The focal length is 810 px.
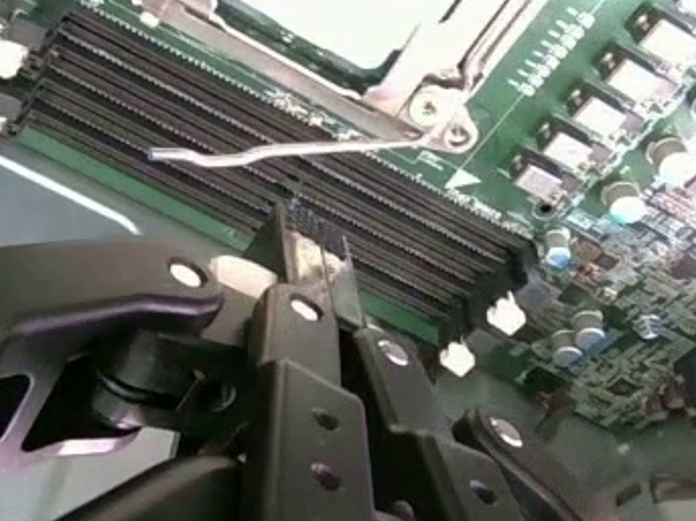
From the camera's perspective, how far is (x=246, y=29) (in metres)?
0.187

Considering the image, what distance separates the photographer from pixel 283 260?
0.468ft

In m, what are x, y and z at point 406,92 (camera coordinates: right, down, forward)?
(0.013, -0.039, 0.191)

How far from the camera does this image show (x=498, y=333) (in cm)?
22.2

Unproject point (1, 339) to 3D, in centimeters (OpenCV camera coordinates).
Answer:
(-3.7, 0.8, 8.2)

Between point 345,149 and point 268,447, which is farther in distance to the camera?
point 345,149

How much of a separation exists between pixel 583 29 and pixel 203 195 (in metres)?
0.101

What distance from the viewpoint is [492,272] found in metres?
0.226

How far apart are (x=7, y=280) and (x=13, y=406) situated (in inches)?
0.62

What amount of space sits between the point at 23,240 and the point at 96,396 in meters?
0.102

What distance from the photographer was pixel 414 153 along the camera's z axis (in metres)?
0.210

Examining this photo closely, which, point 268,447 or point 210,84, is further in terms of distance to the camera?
point 210,84

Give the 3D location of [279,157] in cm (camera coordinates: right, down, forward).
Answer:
(-1.8, -2.7, 20.9)

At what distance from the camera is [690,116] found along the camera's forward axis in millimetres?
201

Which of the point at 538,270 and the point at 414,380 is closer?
the point at 414,380

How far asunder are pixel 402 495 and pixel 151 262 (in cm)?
4.7

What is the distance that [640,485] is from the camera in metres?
0.226

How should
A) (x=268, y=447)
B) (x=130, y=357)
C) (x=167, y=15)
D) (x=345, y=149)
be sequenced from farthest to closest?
(x=345, y=149)
(x=167, y=15)
(x=130, y=357)
(x=268, y=447)

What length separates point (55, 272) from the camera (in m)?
0.097

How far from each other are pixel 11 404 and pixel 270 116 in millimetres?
122

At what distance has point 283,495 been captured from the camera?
3.03 inches

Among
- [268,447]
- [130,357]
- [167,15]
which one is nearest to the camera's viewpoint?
[268,447]

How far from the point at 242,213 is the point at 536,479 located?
4.99 inches
